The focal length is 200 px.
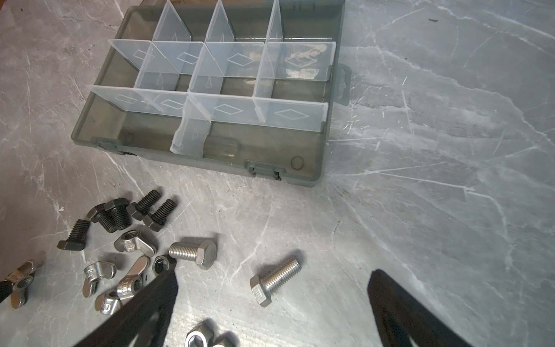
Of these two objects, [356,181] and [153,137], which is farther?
[153,137]

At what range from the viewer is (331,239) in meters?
0.21

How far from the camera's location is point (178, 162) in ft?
0.74

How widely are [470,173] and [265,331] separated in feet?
0.82

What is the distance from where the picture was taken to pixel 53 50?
35.3 centimetres

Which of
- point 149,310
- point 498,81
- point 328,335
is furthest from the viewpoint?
point 498,81

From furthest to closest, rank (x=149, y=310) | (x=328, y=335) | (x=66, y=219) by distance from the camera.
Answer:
1. (x=66, y=219)
2. (x=328, y=335)
3. (x=149, y=310)

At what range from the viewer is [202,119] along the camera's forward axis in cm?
23.5

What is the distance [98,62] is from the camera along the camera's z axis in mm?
326

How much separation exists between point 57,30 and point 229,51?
0.42 metres

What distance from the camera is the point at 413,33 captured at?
0.809 feet

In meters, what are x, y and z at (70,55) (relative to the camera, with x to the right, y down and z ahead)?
(-0.378, -0.202, 0.343)

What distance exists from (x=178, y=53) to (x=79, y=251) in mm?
262

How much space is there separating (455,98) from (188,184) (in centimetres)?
32.1

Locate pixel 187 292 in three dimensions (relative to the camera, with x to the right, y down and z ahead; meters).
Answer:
(-0.098, 0.121, 0.217)

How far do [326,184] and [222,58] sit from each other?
18.7cm

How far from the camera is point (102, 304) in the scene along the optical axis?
0.21m

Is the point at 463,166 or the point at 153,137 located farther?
the point at 153,137

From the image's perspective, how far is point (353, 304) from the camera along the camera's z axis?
0.630 feet

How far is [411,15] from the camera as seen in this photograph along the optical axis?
0.25 m

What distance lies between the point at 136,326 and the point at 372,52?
31.3 centimetres

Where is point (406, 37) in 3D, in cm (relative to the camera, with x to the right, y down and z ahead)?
(16.1, -15.9, 24.7)
